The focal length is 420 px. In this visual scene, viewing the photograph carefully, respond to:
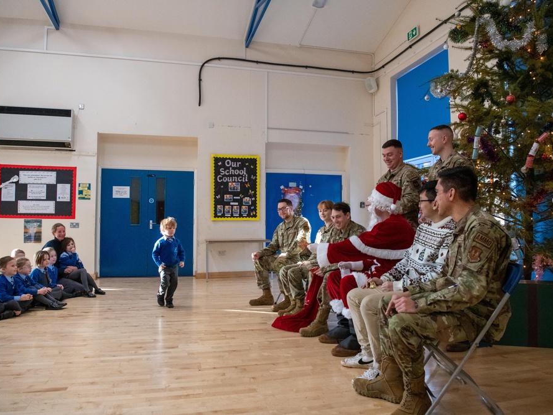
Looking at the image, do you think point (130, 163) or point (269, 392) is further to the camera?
point (130, 163)

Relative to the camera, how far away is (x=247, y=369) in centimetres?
277

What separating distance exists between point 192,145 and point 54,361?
588 centimetres

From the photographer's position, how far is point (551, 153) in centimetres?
339

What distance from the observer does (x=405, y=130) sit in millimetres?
8083

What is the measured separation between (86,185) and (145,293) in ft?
8.72

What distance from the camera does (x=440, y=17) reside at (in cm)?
684

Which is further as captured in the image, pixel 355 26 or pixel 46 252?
pixel 355 26

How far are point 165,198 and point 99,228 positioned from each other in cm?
132

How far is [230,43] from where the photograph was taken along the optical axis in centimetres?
820

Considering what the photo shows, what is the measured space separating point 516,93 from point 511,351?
2.10 metres

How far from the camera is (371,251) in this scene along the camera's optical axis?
2.76 meters

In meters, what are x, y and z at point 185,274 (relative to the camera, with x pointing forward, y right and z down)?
(8.26, -1.80, 1.32)

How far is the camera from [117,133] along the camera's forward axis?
7.64 meters

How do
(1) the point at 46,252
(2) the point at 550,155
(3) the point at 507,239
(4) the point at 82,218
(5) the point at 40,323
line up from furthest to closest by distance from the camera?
(4) the point at 82,218, (1) the point at 46,252, (5) the point at 40,323, (2) the point at 550,155, (3) the point at 507,239

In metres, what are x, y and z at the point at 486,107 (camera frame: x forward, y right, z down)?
(3.69, 1.83, -0.87)

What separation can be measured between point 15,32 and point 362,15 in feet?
20.3

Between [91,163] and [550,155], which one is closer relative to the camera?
[550,155]

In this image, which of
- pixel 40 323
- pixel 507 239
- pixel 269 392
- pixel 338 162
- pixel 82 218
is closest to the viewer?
pixel 507 239

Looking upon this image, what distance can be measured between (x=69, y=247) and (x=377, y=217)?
4.80m

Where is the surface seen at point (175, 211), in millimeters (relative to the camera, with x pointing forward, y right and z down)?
(8232, -1985, 85)

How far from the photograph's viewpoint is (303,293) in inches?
169

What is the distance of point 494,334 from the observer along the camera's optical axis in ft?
6.46
